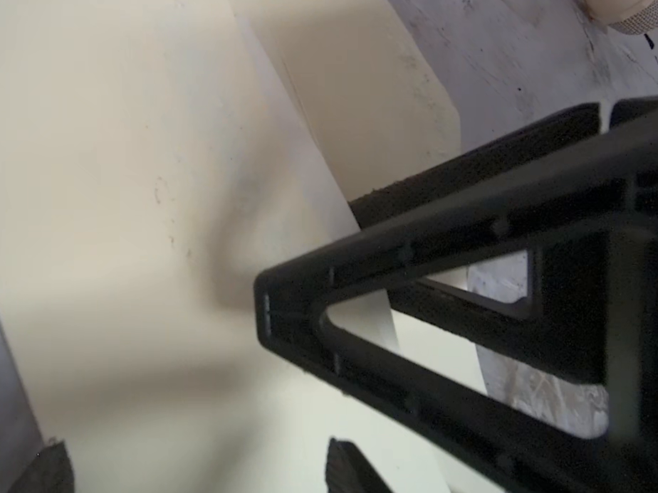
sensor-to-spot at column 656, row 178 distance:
0.075 m
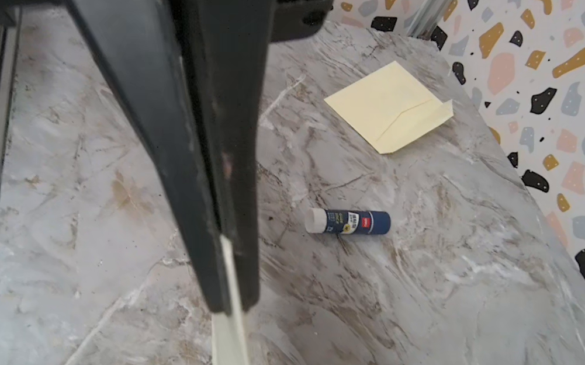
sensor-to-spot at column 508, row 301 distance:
0.483 m
